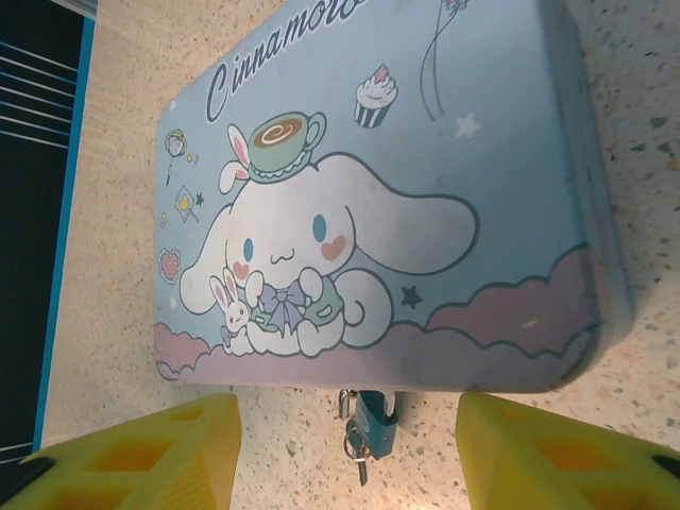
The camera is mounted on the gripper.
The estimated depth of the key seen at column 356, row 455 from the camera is 19.5 cm.
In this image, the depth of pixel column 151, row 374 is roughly 34.8 cm.
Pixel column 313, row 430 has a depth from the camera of 22.0 cm.
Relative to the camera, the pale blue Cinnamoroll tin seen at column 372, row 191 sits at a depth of 11.1 cm.
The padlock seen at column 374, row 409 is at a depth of 16.7 cm.
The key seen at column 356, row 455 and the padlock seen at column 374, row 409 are 4.3 cm apart.
